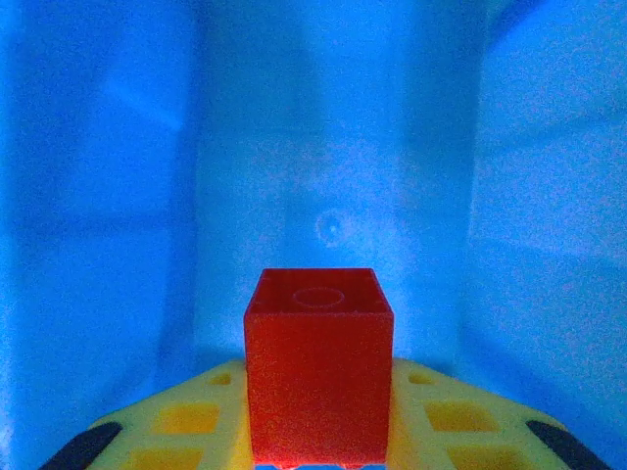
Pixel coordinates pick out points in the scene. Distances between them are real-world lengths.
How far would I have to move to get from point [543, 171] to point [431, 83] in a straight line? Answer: Around 6.7 cm
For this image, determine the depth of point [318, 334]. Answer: Around 7.5 cm
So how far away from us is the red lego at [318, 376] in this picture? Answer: Around 7.7 cm
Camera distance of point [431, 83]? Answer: Around 17.1 cm
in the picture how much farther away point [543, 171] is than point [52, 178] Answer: Around 5.2 cm
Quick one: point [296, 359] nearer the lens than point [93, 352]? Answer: Yep
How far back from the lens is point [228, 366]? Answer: Around 8.6 cm
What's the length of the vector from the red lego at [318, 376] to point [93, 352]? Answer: Around 6.1 cm
